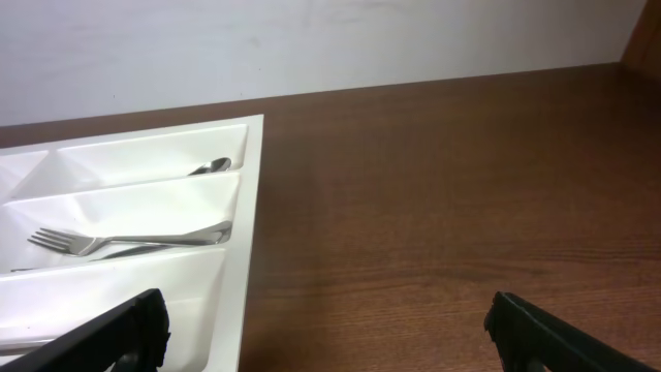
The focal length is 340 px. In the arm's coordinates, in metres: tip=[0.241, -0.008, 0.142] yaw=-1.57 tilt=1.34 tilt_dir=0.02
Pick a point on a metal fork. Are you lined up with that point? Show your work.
Metal fork: at (72, 244)
Going straight down, the gripper lands: below the image
Gap right in the image ~ -0.277 m
Gap up in the image ~ 0.176 m
Image right, in the arm's axes = (cos(yaw), sin(yaw)) = (cos(-1.57), sin(-1.57)) = (0.001, -1.000)
Image up, in the arm's axes = (-sin(yaw), cos(yaw)) = (1.000, 0.001)
Move = gap right * image right + gap up * image up = -0.277 * (0.001, -1.000) + 0.176 * (1.000, 0.001) = (0.176, 0.277) m
Goal = tip + move = (0.241, -0.008) + (0.176, 0.277) = (0.417, 0.269) m
Distance to move = sqrt(0.176**2 + 0.277**2) = 0.328 m
Lined up (within 0.02 m)? 0.328 >= 0.02, so no
